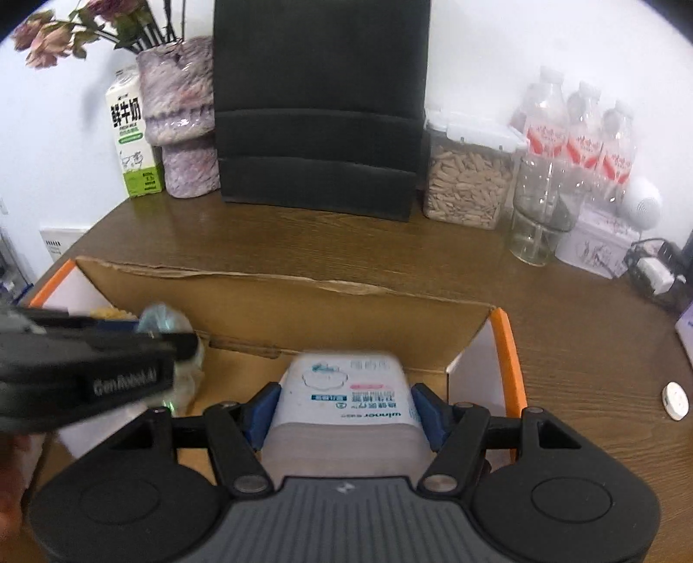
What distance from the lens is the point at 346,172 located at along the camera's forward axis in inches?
13.55

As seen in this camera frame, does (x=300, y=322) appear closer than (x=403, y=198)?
Yes

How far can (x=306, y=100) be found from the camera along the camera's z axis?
29.6 cm

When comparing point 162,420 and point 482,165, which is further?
point 482,165

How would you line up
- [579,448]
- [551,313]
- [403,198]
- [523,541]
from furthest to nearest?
[403,198] > [551,313] > [579,448] > [523,541]

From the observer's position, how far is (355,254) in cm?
32.2

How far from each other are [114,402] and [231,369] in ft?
0.464

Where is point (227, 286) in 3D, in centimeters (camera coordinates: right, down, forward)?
(-7.6, -1.6, 19.3)

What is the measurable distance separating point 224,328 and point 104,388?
15.2cm

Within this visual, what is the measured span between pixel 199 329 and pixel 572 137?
0.473m

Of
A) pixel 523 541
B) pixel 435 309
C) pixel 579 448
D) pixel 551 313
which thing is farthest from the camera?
pixel 551 313

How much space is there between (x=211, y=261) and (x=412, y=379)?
0.759ft

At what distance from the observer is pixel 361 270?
11.98 inches

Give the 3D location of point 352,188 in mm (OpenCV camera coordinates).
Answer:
(6, -144, 355)

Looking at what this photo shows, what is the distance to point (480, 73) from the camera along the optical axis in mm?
307

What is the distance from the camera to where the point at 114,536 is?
0.105ft

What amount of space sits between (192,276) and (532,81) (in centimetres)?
45.7

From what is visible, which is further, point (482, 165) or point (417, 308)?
point (482, 165)

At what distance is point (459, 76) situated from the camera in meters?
0.319

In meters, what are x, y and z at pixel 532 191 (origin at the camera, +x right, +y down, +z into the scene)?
(0.209, -0.137, 0.303)

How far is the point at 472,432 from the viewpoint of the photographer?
0.076 metres

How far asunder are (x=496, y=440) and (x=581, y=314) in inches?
10.77

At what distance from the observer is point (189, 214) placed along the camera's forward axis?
0.387m
